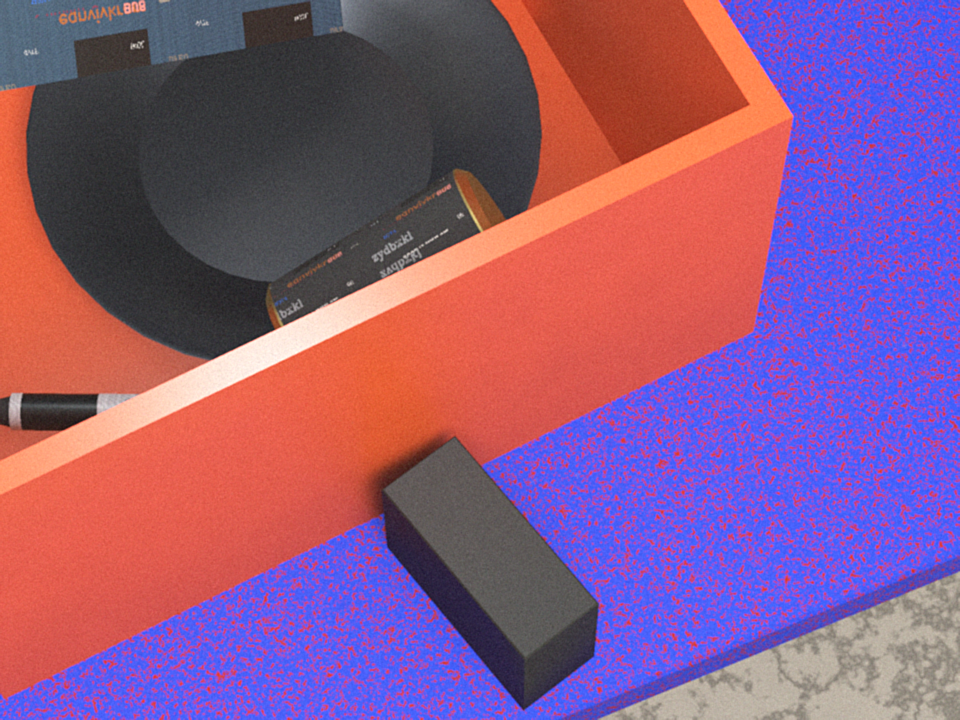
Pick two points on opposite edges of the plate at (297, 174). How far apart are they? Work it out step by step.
True size ~ 25.0 cm
Edges: (50, 243), (539, 107)
Apparent size = sqrt((539 - 50)**2 + (243 - 107)**2) = 508 px
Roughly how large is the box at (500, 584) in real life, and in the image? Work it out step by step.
True size ~ 12.4 cm
Edges: (406, 471), (573, 672)
Apparent size = sqrt((573 - 406)**2 + (672 - 471)**2) = 261 px
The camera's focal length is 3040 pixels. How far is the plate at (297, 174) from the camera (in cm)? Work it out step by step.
Distance from the camera = focal length * true size / apparent size = 3040 * 25.0 / 508 = 149.6 cm
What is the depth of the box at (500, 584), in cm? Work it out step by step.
Distance from the camera = focal length * true size / apparent size = 3040 * 12.4 / 261 = 144.4 cm
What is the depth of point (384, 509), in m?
1.388
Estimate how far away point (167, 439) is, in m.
1.247
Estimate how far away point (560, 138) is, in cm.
152.1
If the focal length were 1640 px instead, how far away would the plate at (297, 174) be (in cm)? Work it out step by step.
Distance from the camera = focal length * true size / apparent size = 1640 * 25.0 / 508 = 80.7 cm
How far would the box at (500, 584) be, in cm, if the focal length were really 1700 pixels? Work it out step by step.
Distance from the camera = focal length * true size / apparent size = 1700 * 12.4 / 261 = 80.8 cm
